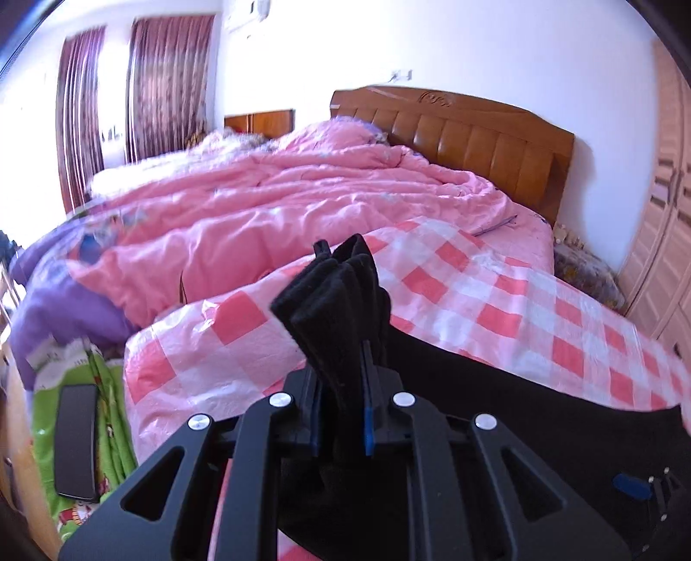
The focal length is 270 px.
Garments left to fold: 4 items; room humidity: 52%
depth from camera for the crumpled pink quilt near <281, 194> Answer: About 67.1 cm
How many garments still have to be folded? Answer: There are 4 garments left to fold.
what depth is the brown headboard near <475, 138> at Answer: About 127.1 cm
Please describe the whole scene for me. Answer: This is a bright bedroom with white walls, patterned curtains by a window and a bed heaped with rumpled bedding. In the foreground, a dark gripper pinches a black piece of cloth over a checked covering. A phone lies on some green patterned material at the lower left, and a cabinet with panelled doors stands on the right.
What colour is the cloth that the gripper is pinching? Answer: The cloth is black.
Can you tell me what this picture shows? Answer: It shows a gripper holding up a piece of black fabric in a bedroom, in front of an unmade bed.
